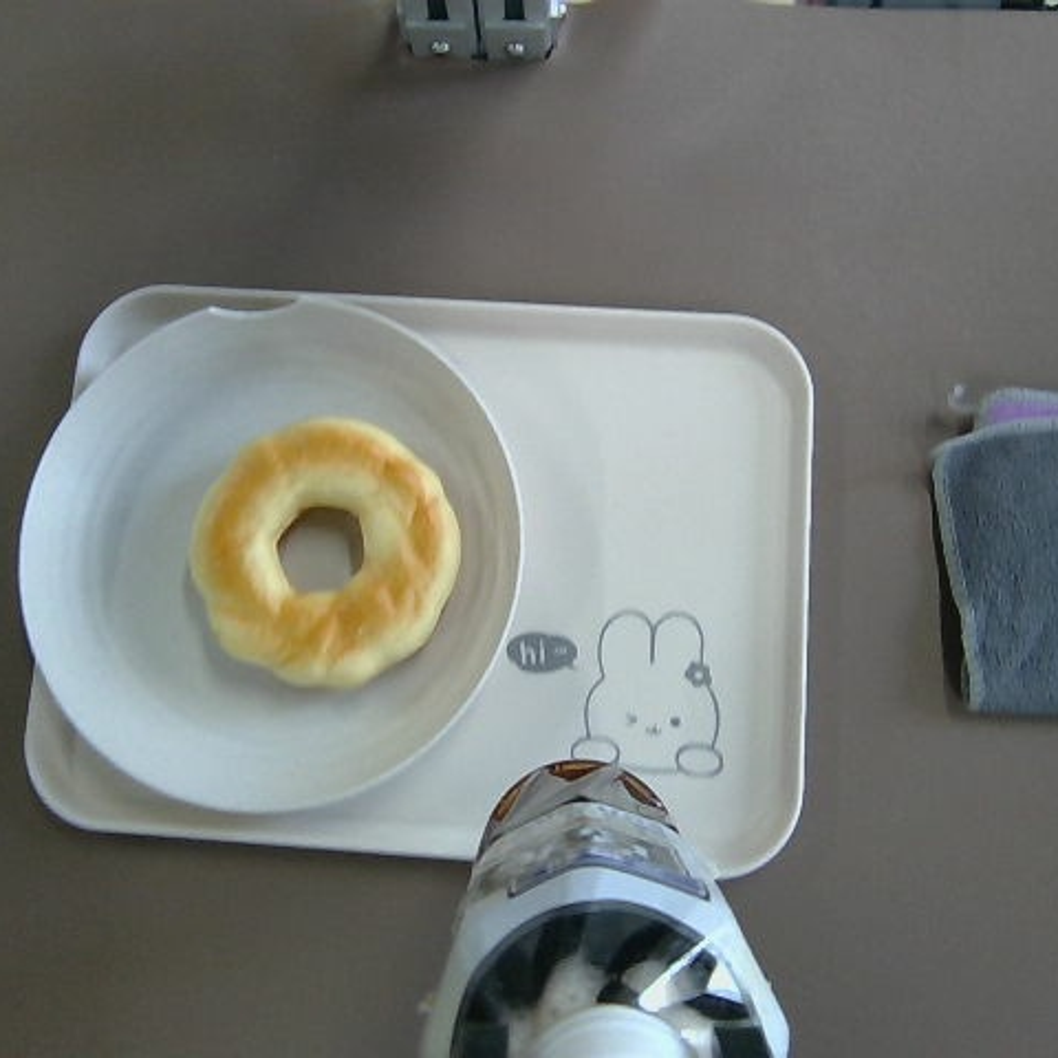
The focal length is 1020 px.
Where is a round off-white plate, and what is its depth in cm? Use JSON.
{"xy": [195, 721], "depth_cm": 41.2}
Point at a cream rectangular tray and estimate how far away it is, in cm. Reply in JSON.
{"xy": [655, 428], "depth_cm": 42.6}
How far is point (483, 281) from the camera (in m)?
0.440
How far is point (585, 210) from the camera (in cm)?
44.3
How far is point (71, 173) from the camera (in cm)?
45.7
